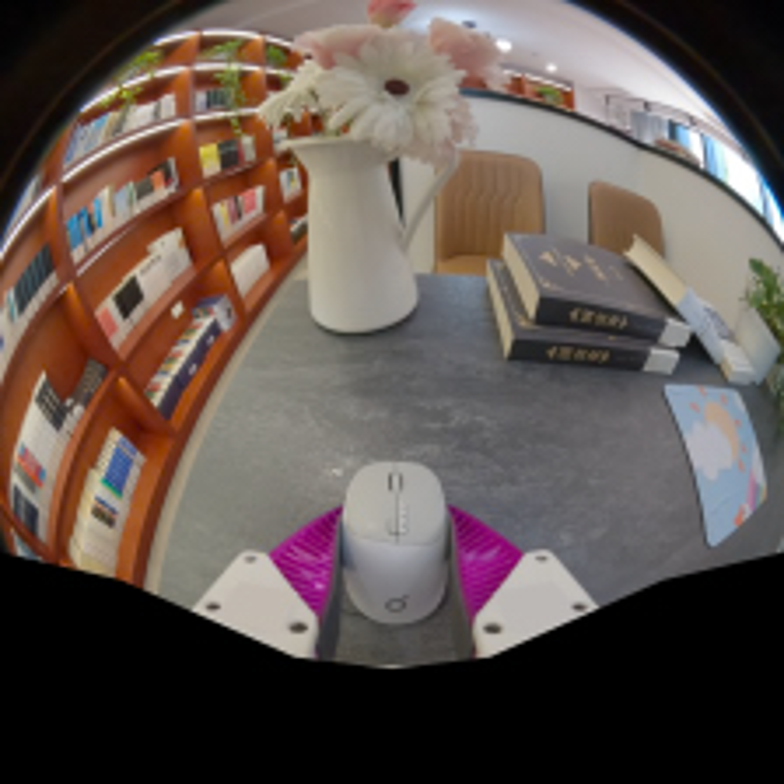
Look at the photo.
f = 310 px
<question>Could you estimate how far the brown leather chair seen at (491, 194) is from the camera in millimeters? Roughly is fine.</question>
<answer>Roughly 905 millimetres</answer>
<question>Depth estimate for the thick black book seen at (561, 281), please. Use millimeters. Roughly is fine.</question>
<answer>Roughly 258 millimetres</answer>
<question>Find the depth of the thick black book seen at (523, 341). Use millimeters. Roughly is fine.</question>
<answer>Roughly 261 millimetres</answer>
